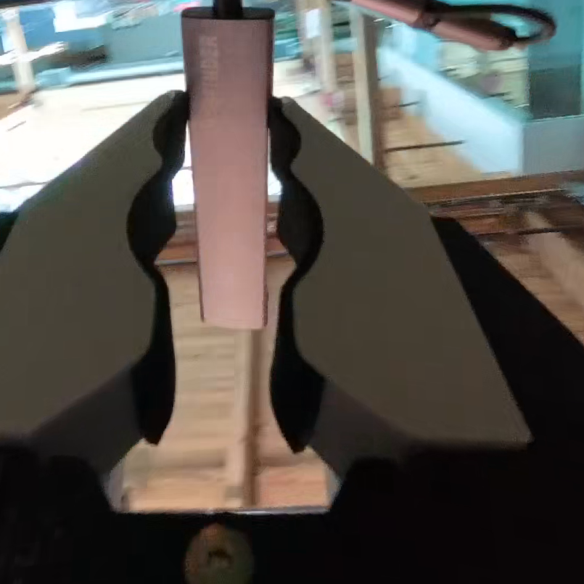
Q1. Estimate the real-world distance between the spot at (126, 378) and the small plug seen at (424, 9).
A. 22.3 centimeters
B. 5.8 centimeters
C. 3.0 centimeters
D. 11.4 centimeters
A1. D.

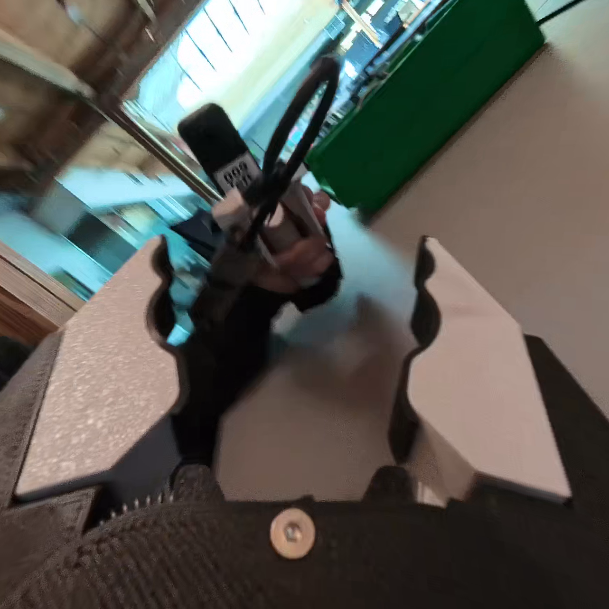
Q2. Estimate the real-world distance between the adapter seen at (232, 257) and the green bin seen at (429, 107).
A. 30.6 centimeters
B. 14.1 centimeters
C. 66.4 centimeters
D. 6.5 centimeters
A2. A.

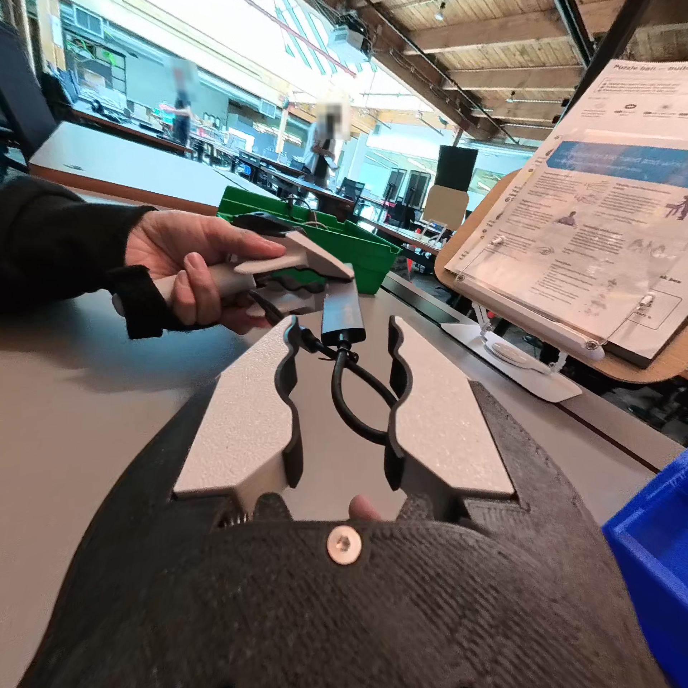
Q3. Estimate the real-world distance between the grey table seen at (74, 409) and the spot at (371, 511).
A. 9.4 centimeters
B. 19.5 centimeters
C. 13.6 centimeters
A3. B.

